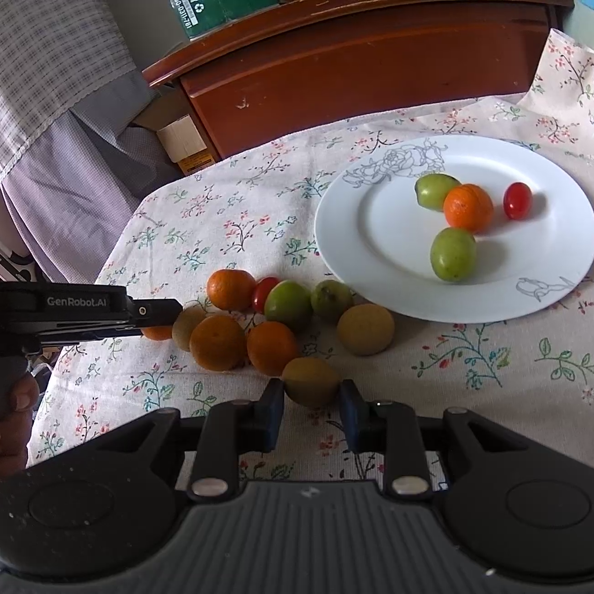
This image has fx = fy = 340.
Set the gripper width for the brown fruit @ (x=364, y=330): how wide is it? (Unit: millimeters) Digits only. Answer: 31
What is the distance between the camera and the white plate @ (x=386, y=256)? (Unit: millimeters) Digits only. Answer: 215
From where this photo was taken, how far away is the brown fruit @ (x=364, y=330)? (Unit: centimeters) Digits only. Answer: 17.0
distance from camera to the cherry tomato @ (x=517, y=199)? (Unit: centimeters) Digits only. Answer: 18.8
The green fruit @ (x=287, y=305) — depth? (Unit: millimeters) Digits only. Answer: 193
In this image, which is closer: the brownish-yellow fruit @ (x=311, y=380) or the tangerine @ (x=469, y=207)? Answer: brownish-yellow fruit
